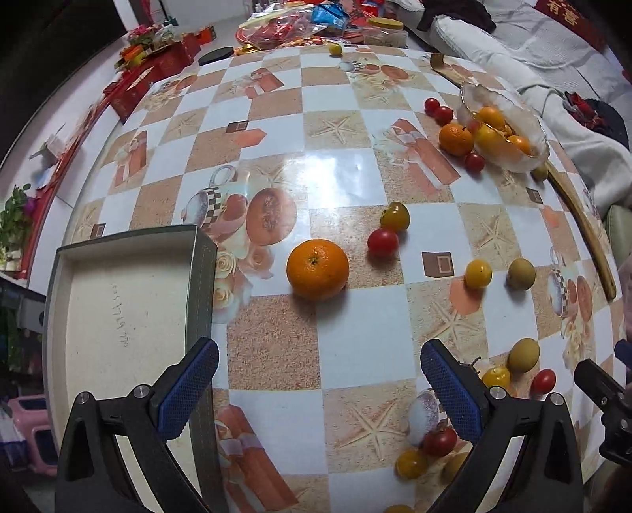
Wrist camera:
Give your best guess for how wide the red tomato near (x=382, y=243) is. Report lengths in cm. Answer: That'd be about 2.1 cm.
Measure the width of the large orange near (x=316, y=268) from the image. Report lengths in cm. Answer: 3.7 cm or so.
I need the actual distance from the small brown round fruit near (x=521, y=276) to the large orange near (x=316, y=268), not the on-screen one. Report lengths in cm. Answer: It comes to 15.9 cm.
